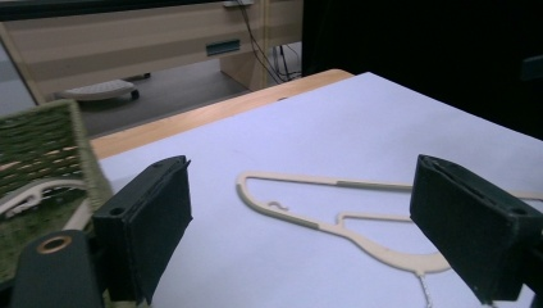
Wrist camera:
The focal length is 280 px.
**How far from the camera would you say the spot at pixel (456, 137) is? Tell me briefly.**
478 millimeters from the camera.

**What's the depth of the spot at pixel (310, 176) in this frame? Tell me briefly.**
387 millimeters from the camera.

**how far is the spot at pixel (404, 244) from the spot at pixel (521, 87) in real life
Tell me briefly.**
About 834 millimeters apart.

